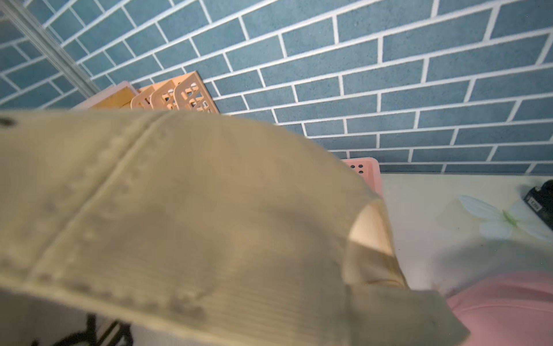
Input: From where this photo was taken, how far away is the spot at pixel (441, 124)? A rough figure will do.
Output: 0.35 m
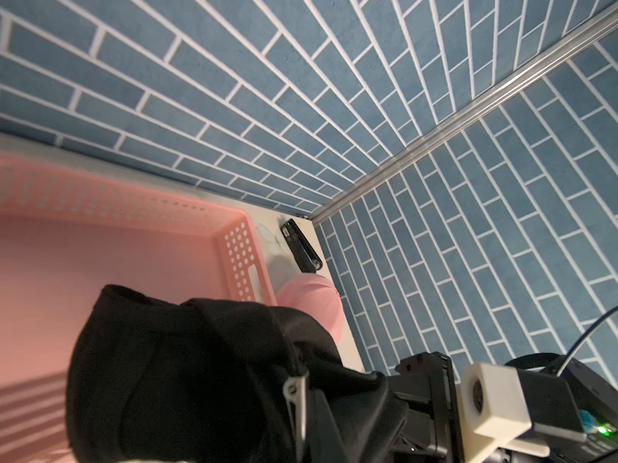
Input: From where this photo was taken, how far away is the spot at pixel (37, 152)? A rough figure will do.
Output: 0.34 m
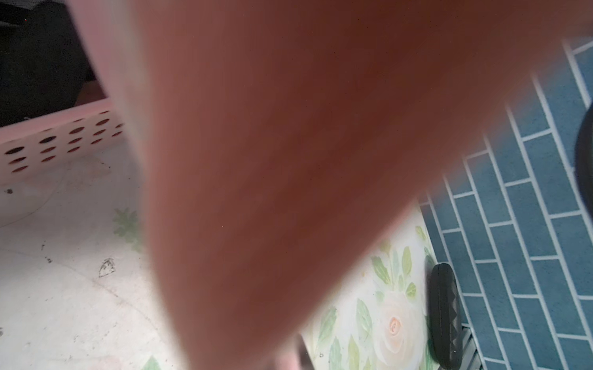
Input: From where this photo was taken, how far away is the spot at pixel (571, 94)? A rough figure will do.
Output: 0.43 m
